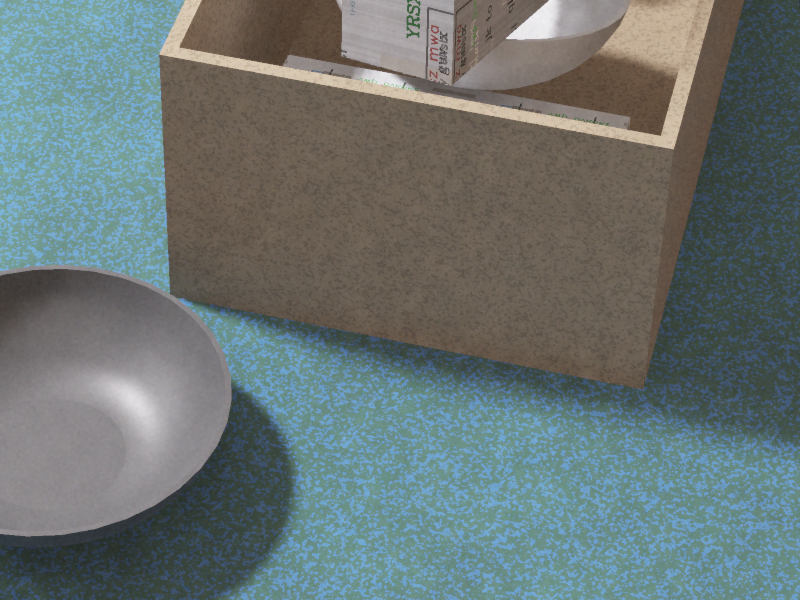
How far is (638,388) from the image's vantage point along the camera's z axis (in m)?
1.48

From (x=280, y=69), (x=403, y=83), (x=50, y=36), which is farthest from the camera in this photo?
(x=50, y=36)

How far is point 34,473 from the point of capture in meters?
1.42

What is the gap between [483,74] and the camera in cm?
149.1

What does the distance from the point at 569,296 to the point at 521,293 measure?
25 millimetres

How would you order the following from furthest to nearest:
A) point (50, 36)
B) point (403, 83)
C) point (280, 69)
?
point (50, 36)
point (403, 83)
point (280, 69)

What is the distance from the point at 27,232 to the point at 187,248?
0.11 m

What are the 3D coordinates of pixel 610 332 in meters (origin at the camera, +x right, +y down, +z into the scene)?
(0.109, 0.017, 1.451)

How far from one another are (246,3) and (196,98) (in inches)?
5.18

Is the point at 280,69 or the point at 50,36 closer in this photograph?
the point at 280,69

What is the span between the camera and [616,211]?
139.2 cm

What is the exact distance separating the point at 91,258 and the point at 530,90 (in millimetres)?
284

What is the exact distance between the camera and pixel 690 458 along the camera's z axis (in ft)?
4.73

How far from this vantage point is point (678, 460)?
4.724 ft

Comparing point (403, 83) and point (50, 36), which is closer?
point (403, 83)

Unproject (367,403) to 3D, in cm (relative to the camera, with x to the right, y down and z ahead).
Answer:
(-1.7, 5.4, 146.2)

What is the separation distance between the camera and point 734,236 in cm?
155.9

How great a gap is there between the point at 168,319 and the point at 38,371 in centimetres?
7.5

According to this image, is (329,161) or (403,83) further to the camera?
(403,83)

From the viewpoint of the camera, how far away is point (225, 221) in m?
1.46

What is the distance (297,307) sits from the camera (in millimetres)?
1496

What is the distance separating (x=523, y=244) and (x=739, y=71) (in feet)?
0.96

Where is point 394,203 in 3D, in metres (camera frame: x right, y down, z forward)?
(-0.003, -0.049, 1.425)
